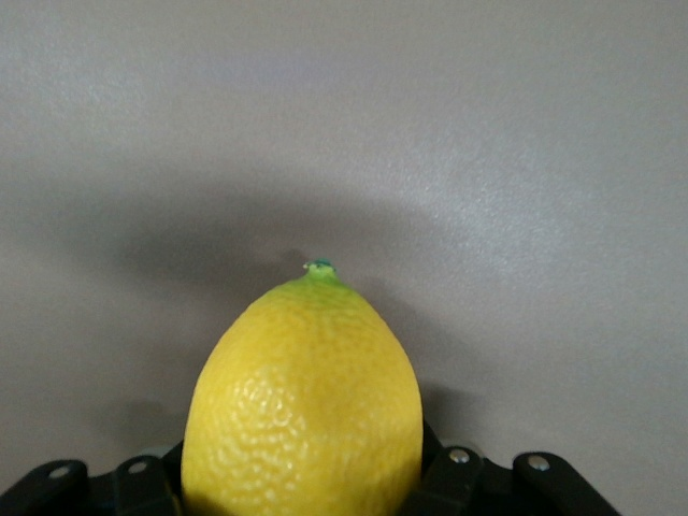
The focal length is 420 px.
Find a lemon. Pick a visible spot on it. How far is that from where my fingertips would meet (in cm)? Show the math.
Where the fingertips would meet: at (319, 411), depth ≈ 16.4 cm
Lemon: at (304, 425), depth ≈ 8.8 cm
Ahead = object depth − fingertip depth = 8.8 − 16.4 = -7.6 cm
Right of the fingertips ≈ 0.2 cm
Down from the fingertips ≈ -2.5 cm
Total distance = √(ahead² + right² + down²) = √((-7.6)² + 0.2² + (-2.5)²) = 8.0 cm
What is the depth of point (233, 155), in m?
0.145
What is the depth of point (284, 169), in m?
0.144
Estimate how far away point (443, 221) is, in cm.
14.4
